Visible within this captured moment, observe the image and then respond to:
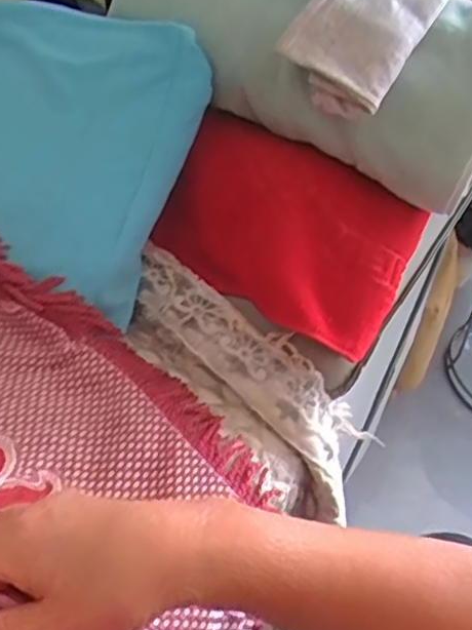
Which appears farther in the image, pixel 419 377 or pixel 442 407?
pixel 442 407

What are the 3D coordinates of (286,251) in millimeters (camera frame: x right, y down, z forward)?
(40, -50, 522)

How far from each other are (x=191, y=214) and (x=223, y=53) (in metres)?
0.136

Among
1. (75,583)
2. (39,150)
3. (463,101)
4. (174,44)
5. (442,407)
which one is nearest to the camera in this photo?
(75,583)

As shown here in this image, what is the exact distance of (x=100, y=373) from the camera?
51.9 cm

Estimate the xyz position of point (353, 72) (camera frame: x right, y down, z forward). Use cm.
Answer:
(8.8, -18.1, 48.6)

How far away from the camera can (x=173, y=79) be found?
1.661ft

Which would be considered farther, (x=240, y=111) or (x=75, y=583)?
(x=240, y=111)

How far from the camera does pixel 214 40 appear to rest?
0.545 meters

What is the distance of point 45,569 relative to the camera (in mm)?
302

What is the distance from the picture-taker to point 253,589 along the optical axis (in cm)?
30.8

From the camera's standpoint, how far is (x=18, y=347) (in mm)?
535

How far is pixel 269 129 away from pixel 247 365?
7.96 inches

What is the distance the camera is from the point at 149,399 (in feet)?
1.656

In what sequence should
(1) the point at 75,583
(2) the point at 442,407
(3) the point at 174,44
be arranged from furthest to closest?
(2) the point at 442,407 → (3) the point at 174,44 → (1) the point at 75,583

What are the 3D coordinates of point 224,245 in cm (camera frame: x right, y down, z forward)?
(-1.0, -5.7, 55.2)

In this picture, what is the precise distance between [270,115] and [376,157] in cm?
9.6

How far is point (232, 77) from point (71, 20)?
0.140 meters

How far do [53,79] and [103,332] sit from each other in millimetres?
209

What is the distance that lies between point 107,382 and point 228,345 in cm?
9.8

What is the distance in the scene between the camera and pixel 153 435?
490 millimetres

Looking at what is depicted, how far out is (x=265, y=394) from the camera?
1.729ft
